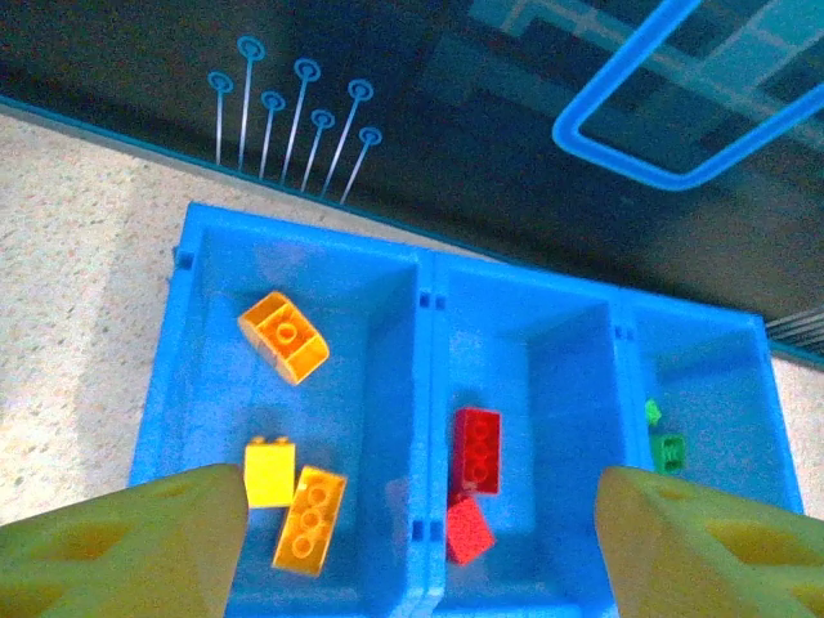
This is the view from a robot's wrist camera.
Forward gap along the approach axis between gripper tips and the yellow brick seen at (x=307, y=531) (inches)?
6.3

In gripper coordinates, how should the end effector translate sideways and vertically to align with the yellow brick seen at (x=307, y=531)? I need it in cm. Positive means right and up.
(-7.4, -21.0)

